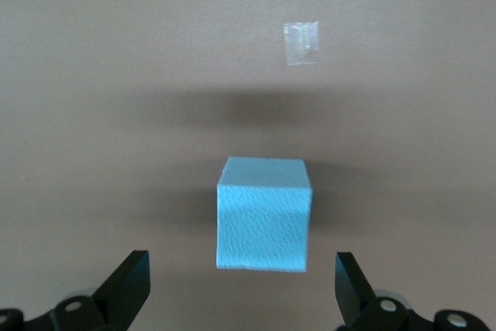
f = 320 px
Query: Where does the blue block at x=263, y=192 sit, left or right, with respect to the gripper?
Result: right
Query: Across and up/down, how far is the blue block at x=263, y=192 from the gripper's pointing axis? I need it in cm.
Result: right by 1.0 centimetres, up by 2.2 centimetres
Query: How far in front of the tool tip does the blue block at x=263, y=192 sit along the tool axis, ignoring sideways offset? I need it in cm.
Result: 4.8 centimetres
